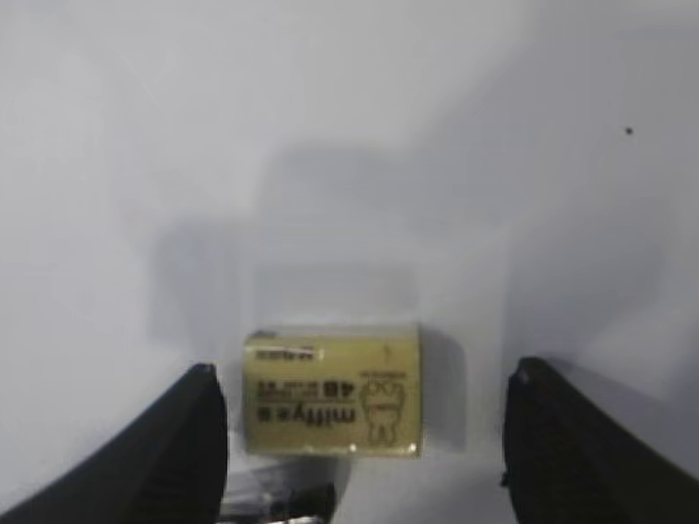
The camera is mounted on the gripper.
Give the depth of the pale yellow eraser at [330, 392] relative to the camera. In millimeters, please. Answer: 114
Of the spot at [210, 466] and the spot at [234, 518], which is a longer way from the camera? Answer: spot at [234, 518]
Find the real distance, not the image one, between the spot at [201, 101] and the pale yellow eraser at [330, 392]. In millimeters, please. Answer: 60
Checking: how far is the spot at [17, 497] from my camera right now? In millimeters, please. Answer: 140
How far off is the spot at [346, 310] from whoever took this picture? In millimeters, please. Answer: 124
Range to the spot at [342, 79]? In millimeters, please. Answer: 119
